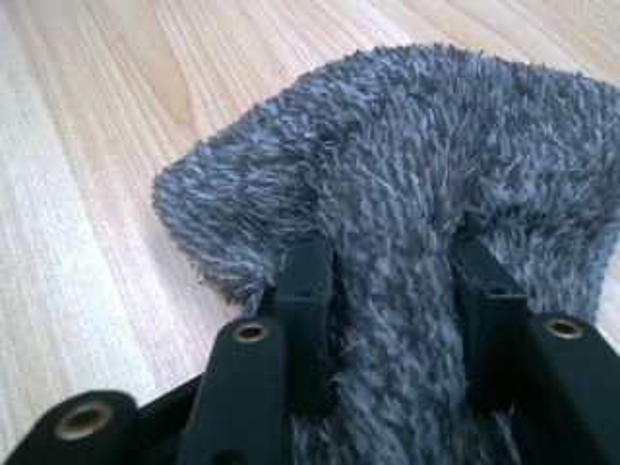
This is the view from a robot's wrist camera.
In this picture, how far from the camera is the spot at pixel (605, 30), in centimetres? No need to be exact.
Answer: 15 centimetres
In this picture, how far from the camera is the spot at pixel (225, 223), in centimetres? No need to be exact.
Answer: 10 centimetres
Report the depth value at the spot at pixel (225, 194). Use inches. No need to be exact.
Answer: 4 inches
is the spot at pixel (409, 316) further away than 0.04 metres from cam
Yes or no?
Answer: yes
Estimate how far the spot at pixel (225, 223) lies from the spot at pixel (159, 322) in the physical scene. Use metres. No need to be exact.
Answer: 0.04 metres
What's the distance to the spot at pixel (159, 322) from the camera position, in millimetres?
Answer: 115 millimetres
